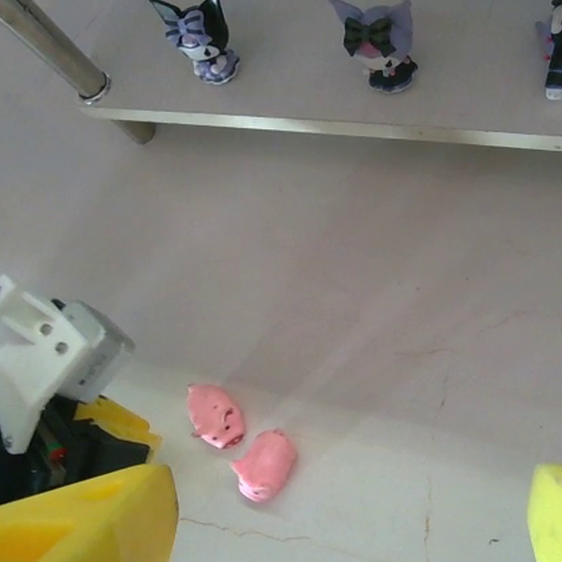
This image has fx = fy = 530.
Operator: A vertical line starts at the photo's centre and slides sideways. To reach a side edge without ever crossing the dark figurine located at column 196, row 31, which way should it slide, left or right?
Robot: right
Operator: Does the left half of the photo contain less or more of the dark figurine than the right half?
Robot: more
